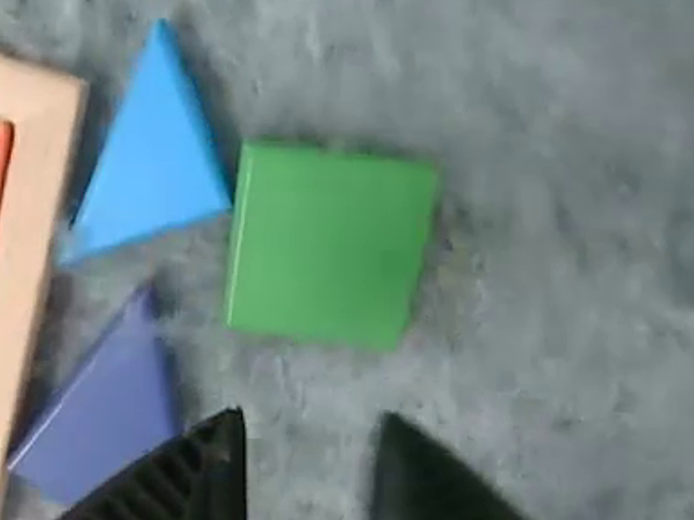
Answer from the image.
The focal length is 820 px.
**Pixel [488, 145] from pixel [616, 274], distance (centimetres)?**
3.6 cm.

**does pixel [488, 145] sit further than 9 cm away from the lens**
Yes.

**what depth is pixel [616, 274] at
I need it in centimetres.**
16.3 cm.

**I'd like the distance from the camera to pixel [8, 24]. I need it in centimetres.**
14.3 cm.

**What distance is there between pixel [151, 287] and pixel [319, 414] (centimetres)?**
4.3 cm.

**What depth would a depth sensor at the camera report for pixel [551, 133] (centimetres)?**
15.5 cm.

